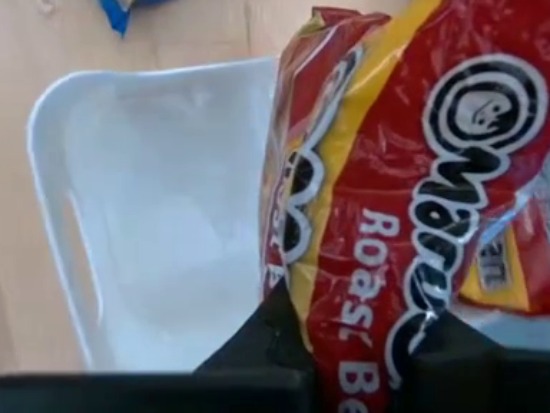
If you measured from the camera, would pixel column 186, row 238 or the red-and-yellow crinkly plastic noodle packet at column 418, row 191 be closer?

The red-and-yellow crinkly plastic noodle packet at column 418, row 191

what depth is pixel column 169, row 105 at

About 0.240 meters

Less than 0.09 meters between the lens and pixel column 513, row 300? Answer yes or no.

No

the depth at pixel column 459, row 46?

About 0.061 meters

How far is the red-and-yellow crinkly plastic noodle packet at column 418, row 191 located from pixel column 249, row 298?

About 0.210 meters

